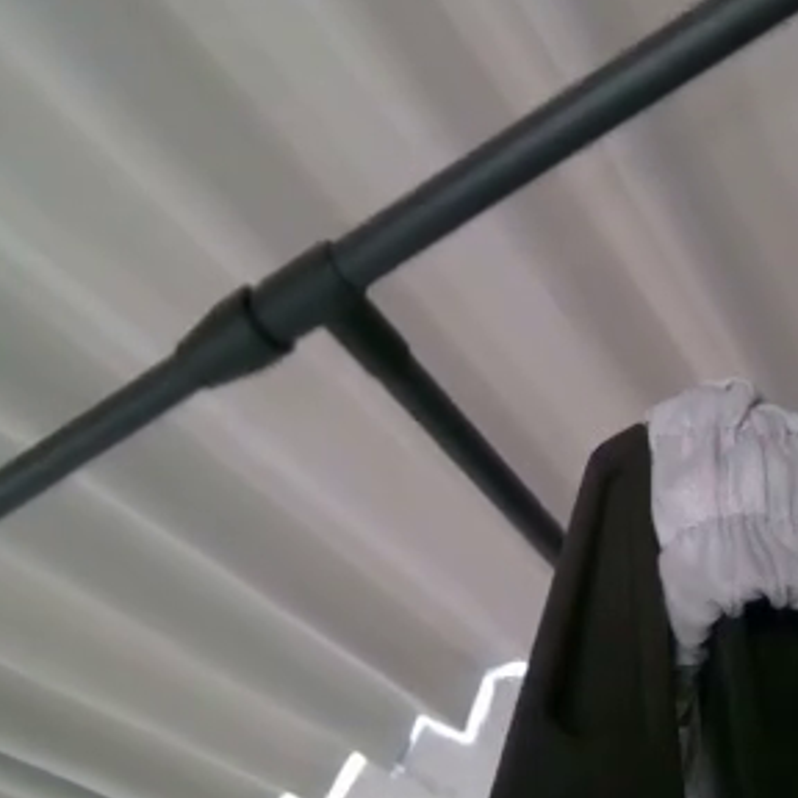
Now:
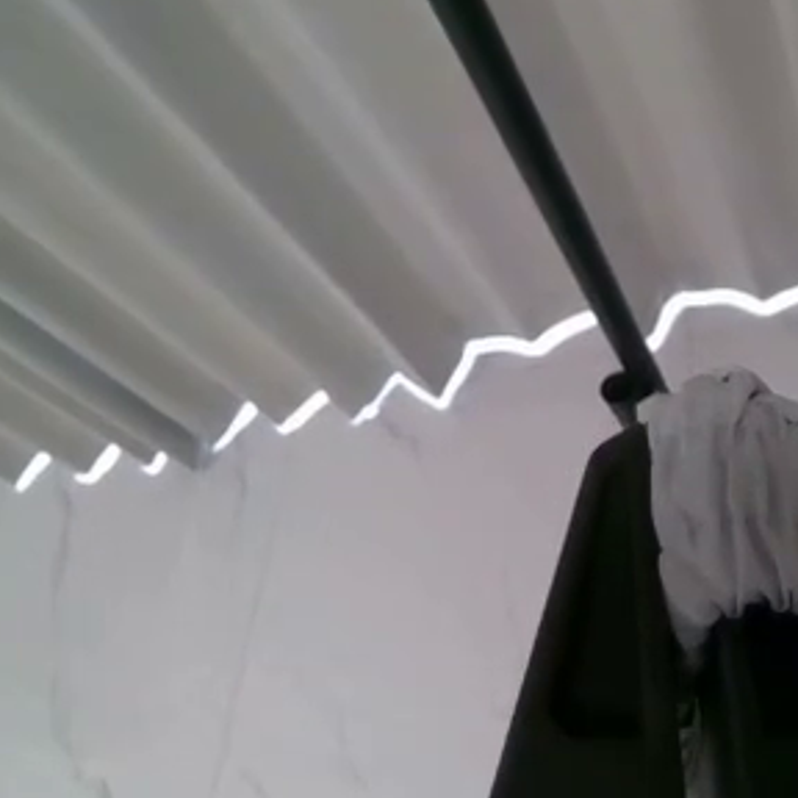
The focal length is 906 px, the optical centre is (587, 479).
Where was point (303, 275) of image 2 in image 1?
[317, 657]
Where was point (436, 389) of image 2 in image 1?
[459, 723]
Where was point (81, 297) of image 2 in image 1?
[112, 737]
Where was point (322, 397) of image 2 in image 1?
[358, 759]
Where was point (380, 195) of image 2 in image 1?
[375, 566]
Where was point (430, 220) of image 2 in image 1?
[424, 575]
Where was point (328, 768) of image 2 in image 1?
out of view
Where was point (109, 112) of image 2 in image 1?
[124, 562]
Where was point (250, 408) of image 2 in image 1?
out of view
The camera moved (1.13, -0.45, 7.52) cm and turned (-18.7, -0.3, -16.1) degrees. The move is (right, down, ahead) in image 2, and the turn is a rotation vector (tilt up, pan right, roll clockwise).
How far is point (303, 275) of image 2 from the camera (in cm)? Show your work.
Match in image 1: (317, 657)
Lens distortion: small
Without the rotation = (317, 657) rotated by (18.7, 0.3, 16.1) degrees = (324, 281)
Parallax in x = 324 - 303 = 21 px
Pixels from centre = 324 - 587 = -263 px
Depth = (focal length · move right - pixels from centre · move ahead) / parallax = (906 · 1.13 - (-263) · 7.52) / 21 = (1023.78 - (-1977.76)) / 21 = 3001.54 / 21 = 142.9 cm
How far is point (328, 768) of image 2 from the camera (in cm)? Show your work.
Match in image 1: out of view, so can't triangulate
Depth ≈ 140.5 cm
